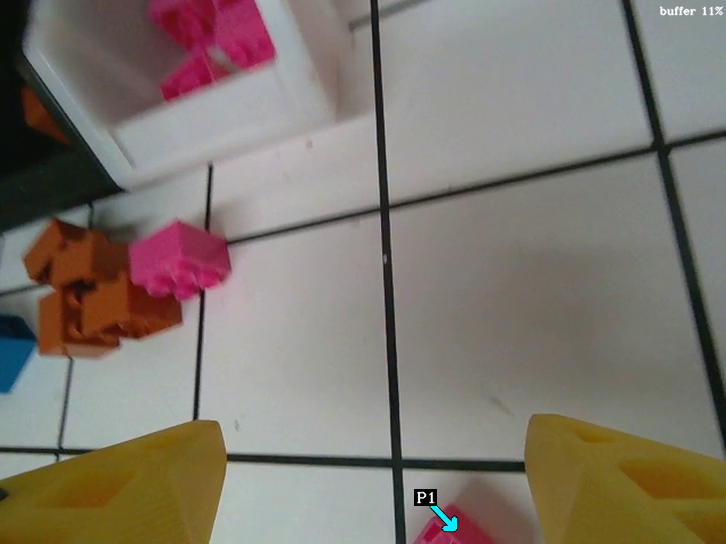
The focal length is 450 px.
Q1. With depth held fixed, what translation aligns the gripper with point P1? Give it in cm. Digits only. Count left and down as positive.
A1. (-2.5, +5.5)

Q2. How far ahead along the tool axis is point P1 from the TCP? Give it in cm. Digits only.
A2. 1.8

